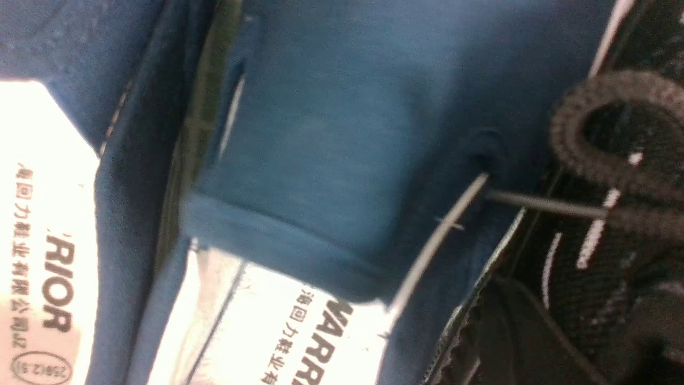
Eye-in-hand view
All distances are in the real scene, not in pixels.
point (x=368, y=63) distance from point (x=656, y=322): 0.078 m
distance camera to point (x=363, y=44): 0.110 m
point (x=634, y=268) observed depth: 0.100 m
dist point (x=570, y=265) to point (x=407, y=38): 0.064 m
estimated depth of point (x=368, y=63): 0.110 m
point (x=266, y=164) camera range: 0.112 m
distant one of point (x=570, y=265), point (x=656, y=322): Point (x=570, y=265)
